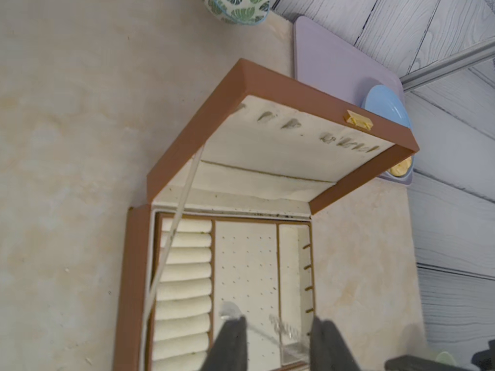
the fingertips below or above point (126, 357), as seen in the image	above
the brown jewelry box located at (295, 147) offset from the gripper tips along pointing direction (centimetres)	21.7
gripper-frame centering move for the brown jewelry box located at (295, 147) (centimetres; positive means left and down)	[-2.6, 6.0]
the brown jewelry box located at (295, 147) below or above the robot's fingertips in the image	above
